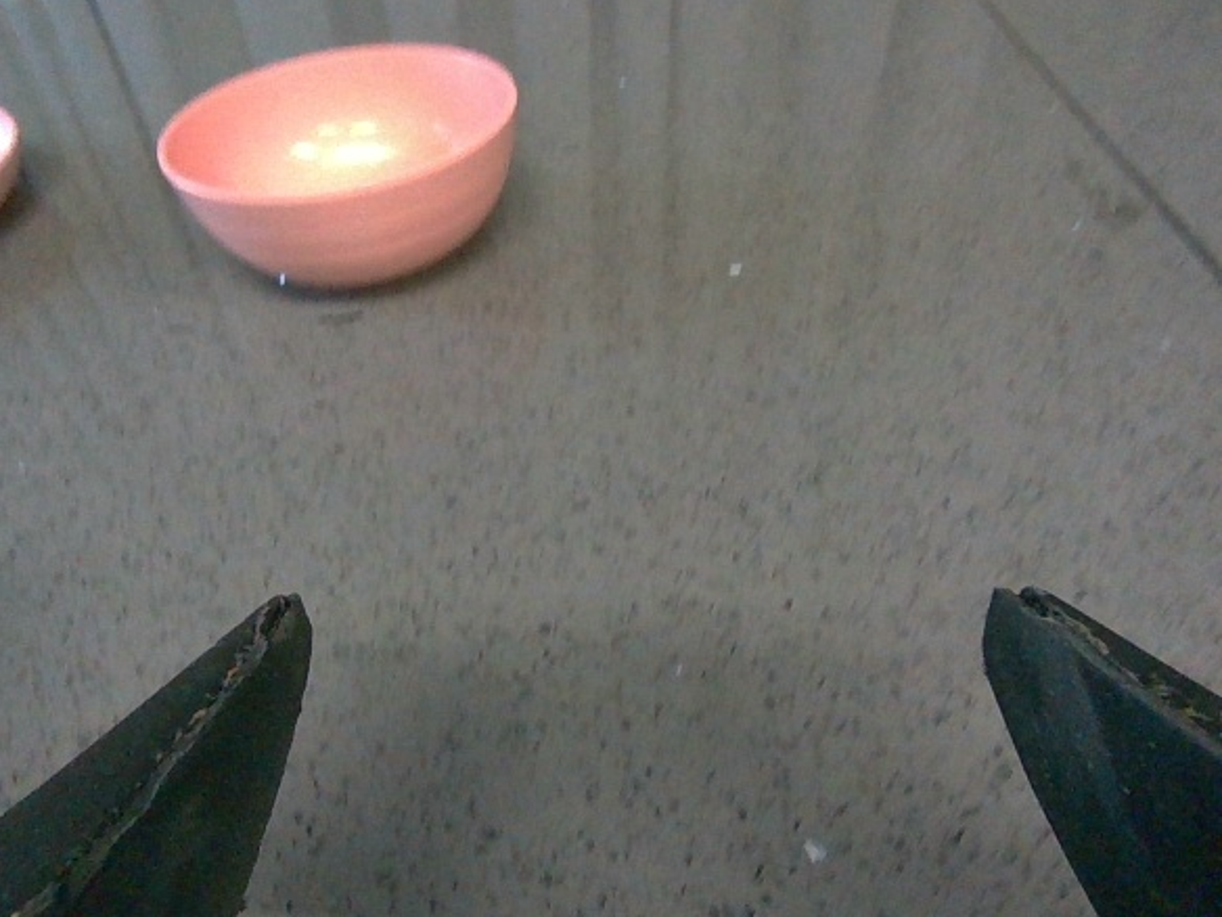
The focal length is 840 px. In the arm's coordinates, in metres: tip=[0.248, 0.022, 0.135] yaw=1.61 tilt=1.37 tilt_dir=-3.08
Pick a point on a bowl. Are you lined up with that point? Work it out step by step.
Bowl: pixel (342, 158)
Going straight down, the gripper lands at: (638, 890)
Offset right in the image ≈ -0.111 m
Offset up in the image ≈ 0.298 m
Image right, in the arm's axes = (cos(yaw), sin(yaw)) = (cos(1.61), sin(1.61)) = (-0.039, 0.999)
Image up, in the arm's axes = (-sin(yaw), cos(yaw)) = (-0.999, -0.039)
Move = offset right * image right + offset up * image up = -0.111 * (-0.039, 0.999) + 0.298 * (-0.999, -0.039) = (-0.293, -0.123) m
Target = tip + move = (0.248, 0.022) + (-0.293, -0.123) = (-0.045, -0.101) m
Length of the move = sqrt((-0.293)^2 + (-0.123)^2) = 0.318 m
Lined up (within 0.02 m)? 0.318 >= 0.02, so no
